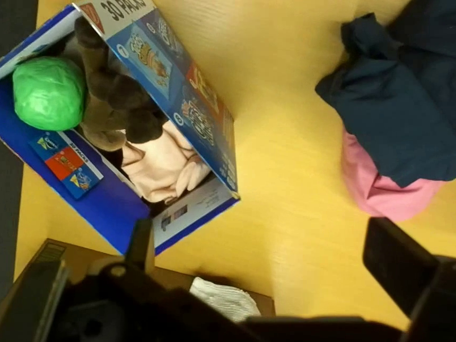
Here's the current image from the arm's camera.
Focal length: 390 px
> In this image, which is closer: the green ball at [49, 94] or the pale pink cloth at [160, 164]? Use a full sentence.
Of the two, the green ball at [49, 94] and the pale pink cloth at [160, 164], the one nearest the camera is the green ball.
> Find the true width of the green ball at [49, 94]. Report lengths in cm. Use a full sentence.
From the image, the width of the green ball at [49, 94] is estimated at 6.8 centimetres.
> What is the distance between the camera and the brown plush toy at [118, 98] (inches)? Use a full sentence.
Looking through the camera, the brown plush toy at [118, 98] is about 13.7 inches away.
